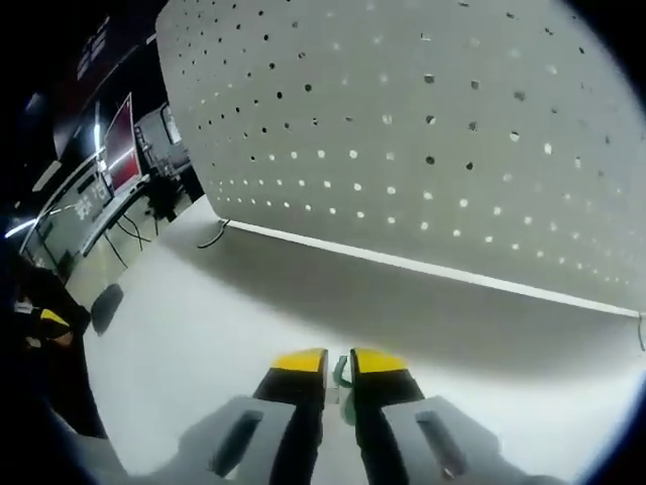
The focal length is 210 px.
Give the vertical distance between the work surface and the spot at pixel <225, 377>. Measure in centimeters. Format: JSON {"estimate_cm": 0.0}
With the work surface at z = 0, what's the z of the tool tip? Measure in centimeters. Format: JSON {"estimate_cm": 2.2}
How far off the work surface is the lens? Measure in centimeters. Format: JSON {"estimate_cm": 15.0}
